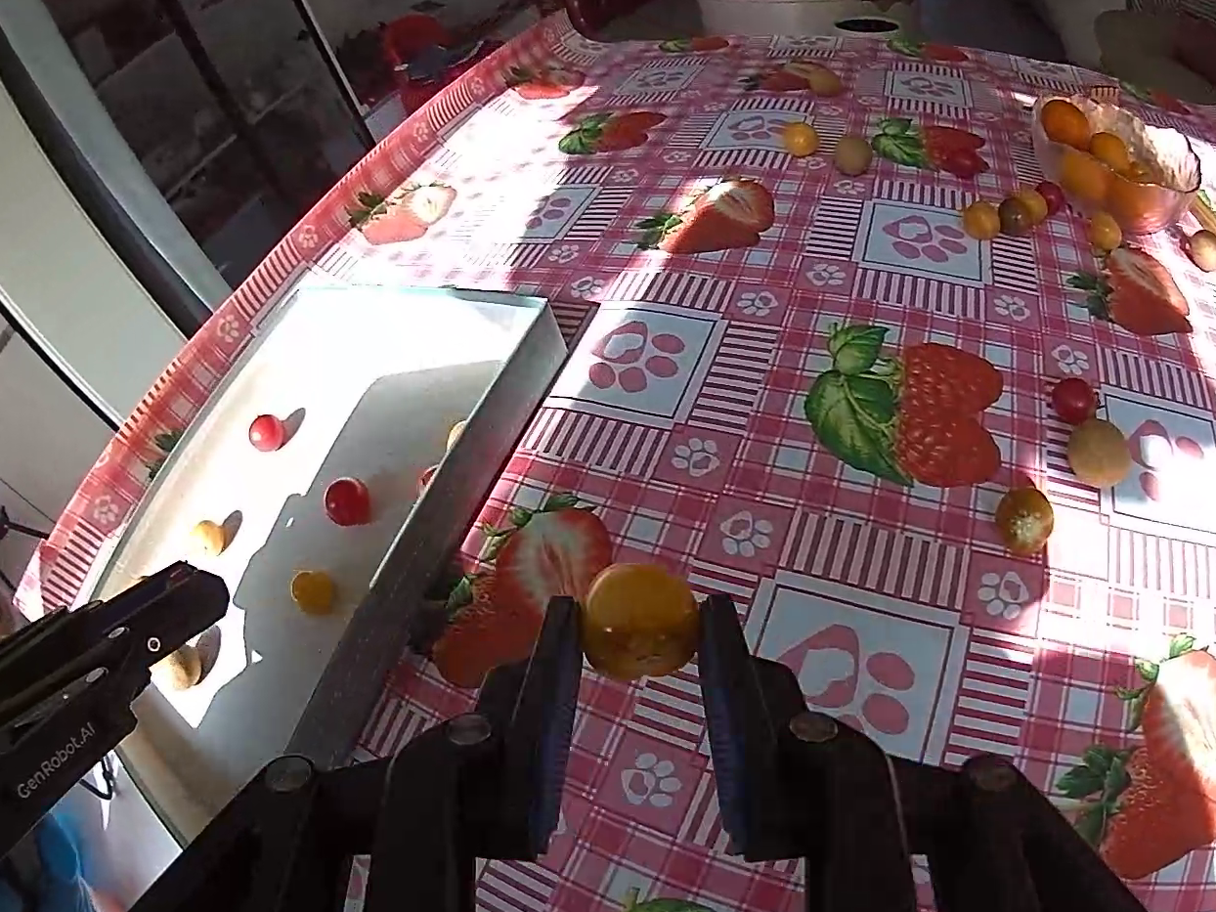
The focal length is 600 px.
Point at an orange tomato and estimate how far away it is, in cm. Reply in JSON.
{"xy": [637, 615], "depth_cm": 11.3}
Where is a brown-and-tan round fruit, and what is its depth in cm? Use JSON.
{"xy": [1099, 452], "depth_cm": 17.5}
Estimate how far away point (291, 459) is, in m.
0.295
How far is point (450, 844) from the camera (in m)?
0.053
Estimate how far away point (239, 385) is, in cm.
31.9
